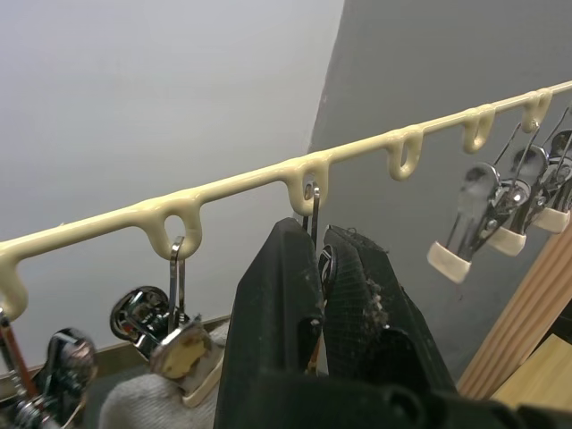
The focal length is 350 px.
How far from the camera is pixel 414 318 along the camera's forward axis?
66mm

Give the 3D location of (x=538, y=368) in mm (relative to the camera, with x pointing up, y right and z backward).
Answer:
(-168, 277, -381)

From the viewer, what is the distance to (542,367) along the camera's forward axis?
15.01 inches

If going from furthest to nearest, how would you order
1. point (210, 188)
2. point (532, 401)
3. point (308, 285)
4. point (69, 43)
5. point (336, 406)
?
point (69, 43) → point (532, 401) → point (210, 188) → point (308, 285) → point (336, 406)

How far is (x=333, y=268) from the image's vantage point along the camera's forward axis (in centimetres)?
8.4

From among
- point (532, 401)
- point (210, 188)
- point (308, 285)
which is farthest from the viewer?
point (532, 401)

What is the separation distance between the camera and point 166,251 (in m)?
0.101

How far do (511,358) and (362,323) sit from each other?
16.93 inches

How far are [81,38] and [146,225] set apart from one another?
0.562m

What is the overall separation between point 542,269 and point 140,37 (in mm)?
645

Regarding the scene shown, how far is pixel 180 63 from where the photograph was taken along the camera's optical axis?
608 mm

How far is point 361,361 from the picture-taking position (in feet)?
0.212

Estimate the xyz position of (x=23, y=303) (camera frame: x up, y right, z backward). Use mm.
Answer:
(-25, -76, -101)

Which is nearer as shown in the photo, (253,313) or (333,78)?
(253,313)

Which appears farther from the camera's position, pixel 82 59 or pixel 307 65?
pixel 307 65

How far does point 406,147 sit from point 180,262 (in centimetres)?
9.5

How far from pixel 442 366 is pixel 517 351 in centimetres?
43.3

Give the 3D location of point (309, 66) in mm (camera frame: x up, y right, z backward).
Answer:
(324, 53, -763)

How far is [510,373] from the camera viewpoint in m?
0.385

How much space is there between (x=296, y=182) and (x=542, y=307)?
0.445 meters

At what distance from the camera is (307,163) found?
0.111 meters

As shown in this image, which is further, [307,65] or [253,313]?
[307,65]

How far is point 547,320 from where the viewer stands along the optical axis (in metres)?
0.412
